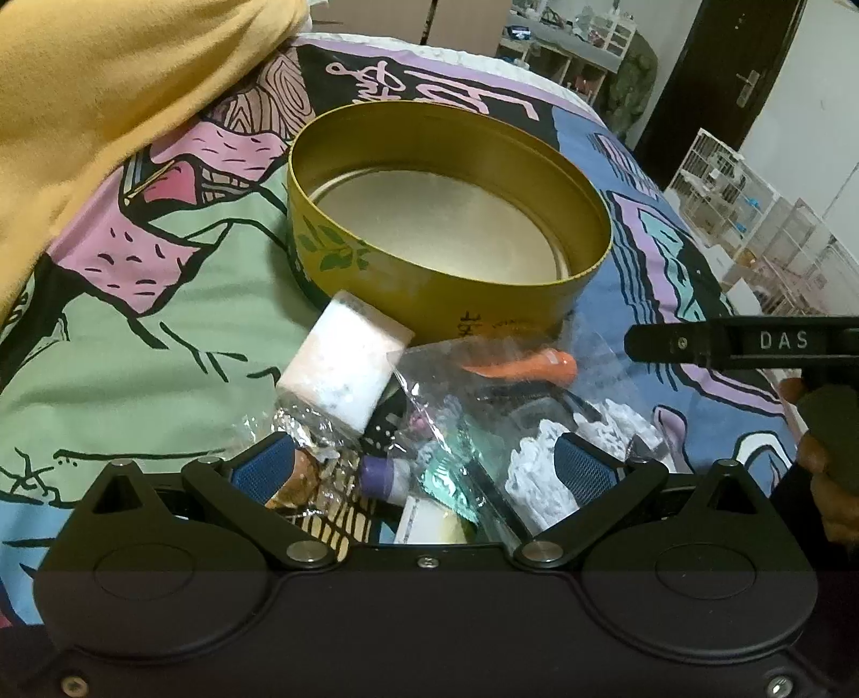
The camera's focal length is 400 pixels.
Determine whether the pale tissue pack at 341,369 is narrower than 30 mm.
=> Nope
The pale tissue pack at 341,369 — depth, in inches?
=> 8.8 in
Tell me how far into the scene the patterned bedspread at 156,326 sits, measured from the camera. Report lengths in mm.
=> 235 mm
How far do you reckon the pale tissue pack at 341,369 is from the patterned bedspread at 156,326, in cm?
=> 14.5 cm
